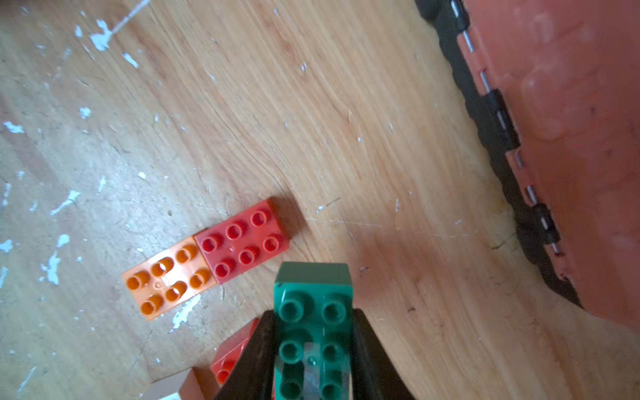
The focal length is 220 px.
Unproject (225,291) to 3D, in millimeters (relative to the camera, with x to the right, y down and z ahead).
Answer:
(-62, 63, 158)

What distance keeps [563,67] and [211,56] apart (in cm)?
18.9

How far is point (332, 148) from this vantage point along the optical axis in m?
0.156

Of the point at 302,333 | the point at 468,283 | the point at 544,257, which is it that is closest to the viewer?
the point at 302,333

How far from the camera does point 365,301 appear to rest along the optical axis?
16.3 centimetres

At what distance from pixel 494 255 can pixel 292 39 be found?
8.03 inches

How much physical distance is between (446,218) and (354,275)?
0.253 ft

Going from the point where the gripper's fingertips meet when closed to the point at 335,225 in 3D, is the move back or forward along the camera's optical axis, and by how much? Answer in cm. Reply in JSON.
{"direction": "forward", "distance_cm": 6.4}

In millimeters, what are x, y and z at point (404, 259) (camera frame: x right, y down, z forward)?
(66, 43, 163)

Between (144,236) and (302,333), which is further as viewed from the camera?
(144,236)

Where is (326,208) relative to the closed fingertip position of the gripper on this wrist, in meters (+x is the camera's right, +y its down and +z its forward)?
(0.009, -0.042, 0.063)

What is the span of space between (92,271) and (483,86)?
269mm

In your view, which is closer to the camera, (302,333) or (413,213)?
(302,333)

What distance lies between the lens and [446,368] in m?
0.170

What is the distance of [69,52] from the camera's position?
0.143 meters

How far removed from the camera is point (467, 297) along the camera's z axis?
167mm

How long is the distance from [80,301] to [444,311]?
0.845 feet

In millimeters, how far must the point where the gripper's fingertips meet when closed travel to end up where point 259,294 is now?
77

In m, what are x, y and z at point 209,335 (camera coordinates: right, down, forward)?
(-0.074, 0.093, 0.159)

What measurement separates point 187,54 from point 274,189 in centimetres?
10.0

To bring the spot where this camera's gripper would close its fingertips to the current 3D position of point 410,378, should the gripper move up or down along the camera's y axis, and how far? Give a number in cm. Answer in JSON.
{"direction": "down", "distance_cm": 7.8}

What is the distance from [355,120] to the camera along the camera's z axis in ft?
0.509

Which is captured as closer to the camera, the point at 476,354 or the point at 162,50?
the point at 162,50

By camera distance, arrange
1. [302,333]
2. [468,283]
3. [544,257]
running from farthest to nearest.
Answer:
[468,283], [544,257], [302,333]

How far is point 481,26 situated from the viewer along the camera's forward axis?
115mm

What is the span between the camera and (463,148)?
0.160m

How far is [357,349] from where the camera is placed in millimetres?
71
